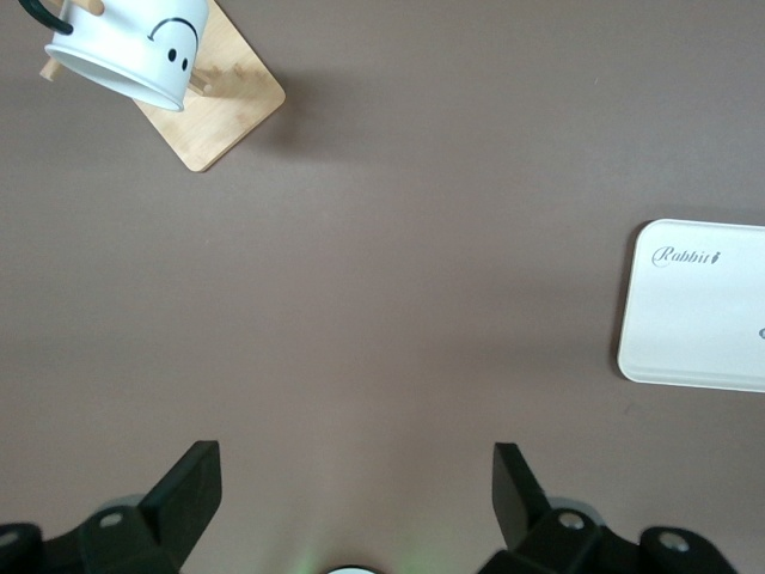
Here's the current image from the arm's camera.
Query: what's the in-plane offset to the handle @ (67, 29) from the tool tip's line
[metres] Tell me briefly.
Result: That's 0.204 m to the left and 0.225 m up.
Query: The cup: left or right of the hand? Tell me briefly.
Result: Left!
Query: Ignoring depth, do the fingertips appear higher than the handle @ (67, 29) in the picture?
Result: No.
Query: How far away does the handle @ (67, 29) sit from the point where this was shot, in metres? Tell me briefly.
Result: About 0.309 m from the camera.
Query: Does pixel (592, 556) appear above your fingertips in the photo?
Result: No.
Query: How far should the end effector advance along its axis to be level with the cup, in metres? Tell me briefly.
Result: About 0.175 m, forward only.
